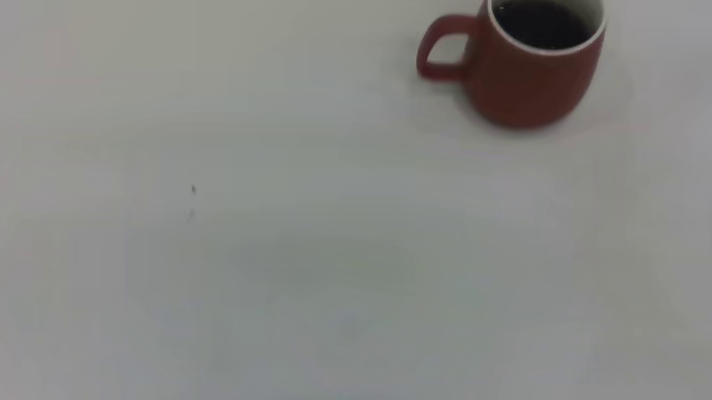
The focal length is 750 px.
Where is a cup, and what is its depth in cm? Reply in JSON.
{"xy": [521, 84], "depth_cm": 50.3}
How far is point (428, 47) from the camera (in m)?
0.545
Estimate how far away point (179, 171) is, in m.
0.547
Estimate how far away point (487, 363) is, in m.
0.498
